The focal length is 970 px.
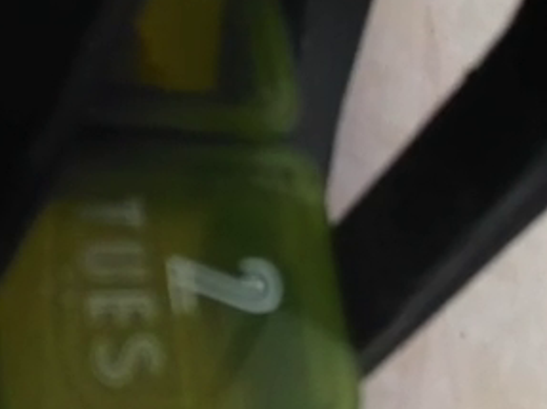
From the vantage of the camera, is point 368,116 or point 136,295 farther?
point 368,116

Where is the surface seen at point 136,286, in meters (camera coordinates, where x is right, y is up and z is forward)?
(-0.011, -0.006, 0.075)

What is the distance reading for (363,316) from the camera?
90mm

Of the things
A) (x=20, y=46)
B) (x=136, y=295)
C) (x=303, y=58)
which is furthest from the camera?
(x=303, y=58)

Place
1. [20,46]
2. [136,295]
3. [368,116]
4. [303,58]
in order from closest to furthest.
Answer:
[20,46] → [136,295] → [303,58] → [368,116]

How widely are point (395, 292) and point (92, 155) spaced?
0.031 metres

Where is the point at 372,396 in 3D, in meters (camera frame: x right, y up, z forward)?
(0.029, -0.056, 0.284)

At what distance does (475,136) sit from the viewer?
0.081 meters

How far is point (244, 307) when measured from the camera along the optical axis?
0.081 meters

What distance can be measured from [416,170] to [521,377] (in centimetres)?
26.5

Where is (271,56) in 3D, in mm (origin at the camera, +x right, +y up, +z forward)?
(0, 14, 93)

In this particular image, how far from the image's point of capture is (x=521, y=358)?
334 mm

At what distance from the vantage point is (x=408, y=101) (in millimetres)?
320

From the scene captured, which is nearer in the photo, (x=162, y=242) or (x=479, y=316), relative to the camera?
(x=162, y=242)

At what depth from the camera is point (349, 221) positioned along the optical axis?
90 mm

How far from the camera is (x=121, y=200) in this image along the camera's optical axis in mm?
76

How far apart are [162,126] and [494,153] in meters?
0.028

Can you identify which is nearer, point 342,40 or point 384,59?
point 342,40

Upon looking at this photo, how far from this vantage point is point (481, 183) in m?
0.082

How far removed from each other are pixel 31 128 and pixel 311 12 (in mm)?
58

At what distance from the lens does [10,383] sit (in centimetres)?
6.6

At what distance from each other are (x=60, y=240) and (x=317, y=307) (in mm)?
26

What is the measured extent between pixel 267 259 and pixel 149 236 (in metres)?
0.012
